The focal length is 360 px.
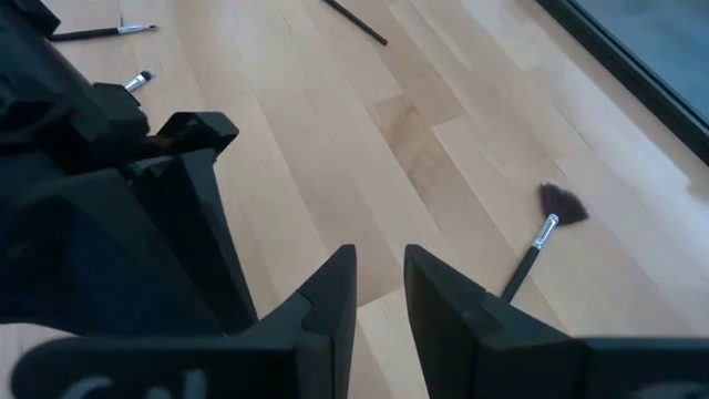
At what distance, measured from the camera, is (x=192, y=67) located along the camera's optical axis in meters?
0.35

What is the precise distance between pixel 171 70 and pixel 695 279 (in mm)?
500

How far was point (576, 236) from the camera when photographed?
0.30 metres

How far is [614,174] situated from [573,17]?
21.5cm

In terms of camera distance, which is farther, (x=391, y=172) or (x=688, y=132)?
(x=688, y=132)

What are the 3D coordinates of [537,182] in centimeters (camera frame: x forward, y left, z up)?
(32.4, -16.8, 1.6)

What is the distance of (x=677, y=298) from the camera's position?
0.928 feet

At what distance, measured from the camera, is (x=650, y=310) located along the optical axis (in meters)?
0.28

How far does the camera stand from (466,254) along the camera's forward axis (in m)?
0.29

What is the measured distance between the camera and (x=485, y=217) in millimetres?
304

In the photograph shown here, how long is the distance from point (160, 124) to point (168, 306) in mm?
261

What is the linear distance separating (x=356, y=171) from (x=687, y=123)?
13.37 inches

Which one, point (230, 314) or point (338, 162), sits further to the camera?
point (338, 162)

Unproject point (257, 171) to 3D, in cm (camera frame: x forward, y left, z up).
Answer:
(30.7, 8.1, 2.5)

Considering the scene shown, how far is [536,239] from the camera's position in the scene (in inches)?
11.65

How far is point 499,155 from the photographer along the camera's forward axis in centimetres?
33.4

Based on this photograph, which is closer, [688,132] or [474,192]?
[474,192]

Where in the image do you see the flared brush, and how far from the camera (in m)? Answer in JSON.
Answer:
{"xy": [541, 235], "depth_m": 0.299}
